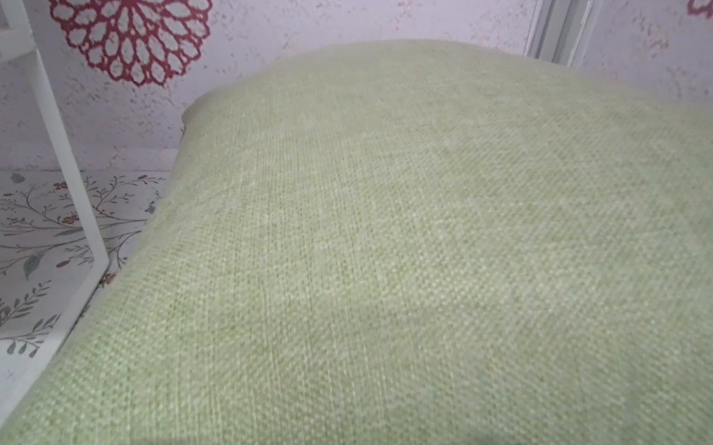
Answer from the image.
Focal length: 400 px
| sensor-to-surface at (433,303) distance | 0.129 m. |
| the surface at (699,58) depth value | 0.344 m. |
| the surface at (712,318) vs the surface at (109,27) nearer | The surface at (712,318). |
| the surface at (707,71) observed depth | 0.338 m. |
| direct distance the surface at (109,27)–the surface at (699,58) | 0.545 m. |
